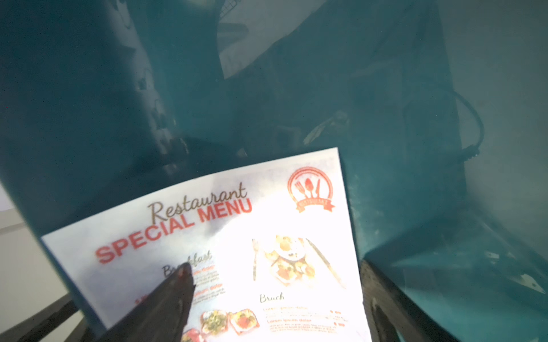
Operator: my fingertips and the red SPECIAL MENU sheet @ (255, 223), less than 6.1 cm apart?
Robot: Yes
